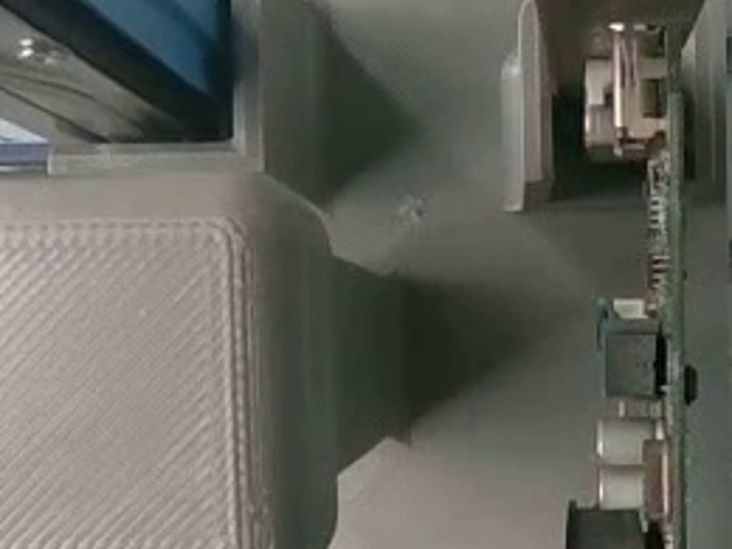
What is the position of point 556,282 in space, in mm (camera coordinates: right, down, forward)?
(36, 2, 209)

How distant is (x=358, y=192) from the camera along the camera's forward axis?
0.216 m

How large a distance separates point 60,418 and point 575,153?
0.386 ft

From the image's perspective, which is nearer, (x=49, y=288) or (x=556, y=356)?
(x=49, y=288)

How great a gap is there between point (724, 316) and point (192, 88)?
0.346 ft

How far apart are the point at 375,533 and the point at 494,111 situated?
0.084 meters

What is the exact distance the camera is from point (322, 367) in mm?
81

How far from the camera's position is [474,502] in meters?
0.209

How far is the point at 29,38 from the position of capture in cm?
13.0

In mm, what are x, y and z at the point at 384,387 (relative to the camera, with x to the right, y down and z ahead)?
(3, 19, 193)

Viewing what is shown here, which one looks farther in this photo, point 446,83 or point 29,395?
point 446,83

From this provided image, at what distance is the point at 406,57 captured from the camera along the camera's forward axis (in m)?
0.216

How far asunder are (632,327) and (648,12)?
4.1cm

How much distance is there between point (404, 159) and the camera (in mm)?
215

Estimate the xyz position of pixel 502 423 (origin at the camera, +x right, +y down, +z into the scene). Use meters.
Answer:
(0.026, 0.028, 0.209)

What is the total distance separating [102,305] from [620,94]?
7.8 centimetres

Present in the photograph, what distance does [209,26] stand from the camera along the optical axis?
177mm

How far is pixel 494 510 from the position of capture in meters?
0.209

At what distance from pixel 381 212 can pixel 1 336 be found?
0.143 meters

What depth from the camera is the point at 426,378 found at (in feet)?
0.695
